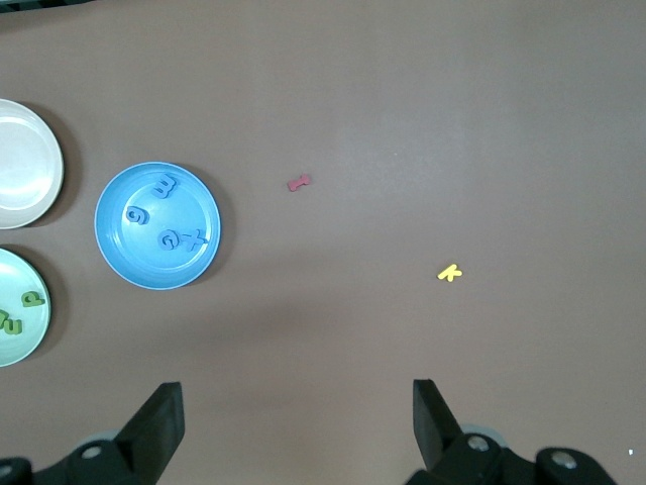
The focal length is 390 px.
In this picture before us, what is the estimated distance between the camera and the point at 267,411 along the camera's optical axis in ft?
2.13

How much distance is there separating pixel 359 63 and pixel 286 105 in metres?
0.13

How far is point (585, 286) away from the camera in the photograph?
0.61 m

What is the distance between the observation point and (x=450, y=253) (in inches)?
24.22

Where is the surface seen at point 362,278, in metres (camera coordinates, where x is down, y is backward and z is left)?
(0.054, -0.623, -0.060)

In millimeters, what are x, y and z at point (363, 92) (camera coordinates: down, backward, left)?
(-232, -595, -59)

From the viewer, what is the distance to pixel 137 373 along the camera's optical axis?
0.65m

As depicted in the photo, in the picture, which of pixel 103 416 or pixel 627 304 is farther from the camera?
pixel 103 416

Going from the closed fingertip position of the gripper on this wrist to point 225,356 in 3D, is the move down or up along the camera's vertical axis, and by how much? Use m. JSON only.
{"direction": "down", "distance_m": 0.125}

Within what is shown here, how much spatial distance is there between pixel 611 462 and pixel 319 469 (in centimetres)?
48.4

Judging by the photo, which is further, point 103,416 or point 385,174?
point 103,416

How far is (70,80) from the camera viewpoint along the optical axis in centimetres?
60.6

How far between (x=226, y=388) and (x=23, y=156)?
494mm

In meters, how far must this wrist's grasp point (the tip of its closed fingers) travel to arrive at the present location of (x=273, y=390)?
0.52

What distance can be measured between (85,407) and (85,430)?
0.04m

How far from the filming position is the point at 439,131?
598 millimetres

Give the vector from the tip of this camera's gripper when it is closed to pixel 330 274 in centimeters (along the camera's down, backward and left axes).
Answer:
(-1.2, -46.0, -1.9)

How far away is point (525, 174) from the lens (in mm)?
601

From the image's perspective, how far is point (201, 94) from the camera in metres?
0.60

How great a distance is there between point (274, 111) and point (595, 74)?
0.49 meters

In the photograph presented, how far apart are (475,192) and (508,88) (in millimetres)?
163

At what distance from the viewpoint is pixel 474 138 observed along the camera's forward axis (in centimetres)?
59.7

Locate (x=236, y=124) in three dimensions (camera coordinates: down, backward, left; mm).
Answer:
(-185, -606, 137)

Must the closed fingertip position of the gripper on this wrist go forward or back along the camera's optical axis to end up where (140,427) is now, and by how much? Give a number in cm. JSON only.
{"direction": "back", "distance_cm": 4.9}

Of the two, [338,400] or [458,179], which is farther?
[338,400]
